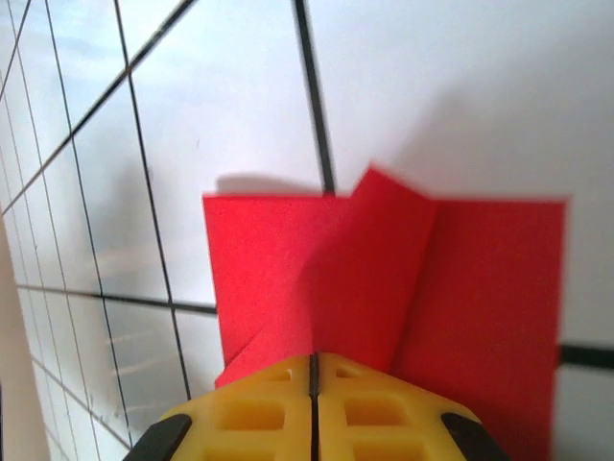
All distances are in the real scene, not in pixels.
measured distance point (x=218, y=90) to point (x=212, y=180)	2.8 cm
dist point (x=518, y=379) to point (x=54, y=173)	31.3 cm
farther target (point (x=212, y=180), point (x=438, y=80))	point (x=212, y=180)
which nearer point (x=518, y=379) vs point (x=218, y=90)	point (x=518, y=379)
camera range to point (x=54, y=173)	27.5 cm
point (x=502, y=417) depth (from camera)	6.6 cm
